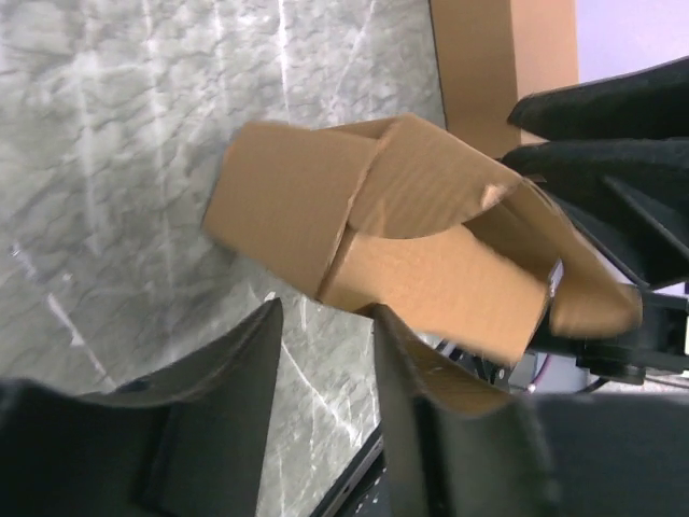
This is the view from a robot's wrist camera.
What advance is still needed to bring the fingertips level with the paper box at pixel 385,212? 1.5cm
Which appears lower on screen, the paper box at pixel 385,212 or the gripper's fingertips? The gripper's fingertips
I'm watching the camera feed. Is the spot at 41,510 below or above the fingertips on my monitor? Below
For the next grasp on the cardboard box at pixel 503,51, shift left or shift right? Right
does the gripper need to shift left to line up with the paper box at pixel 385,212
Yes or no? No
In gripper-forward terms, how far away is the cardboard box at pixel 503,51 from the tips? 24.2cm
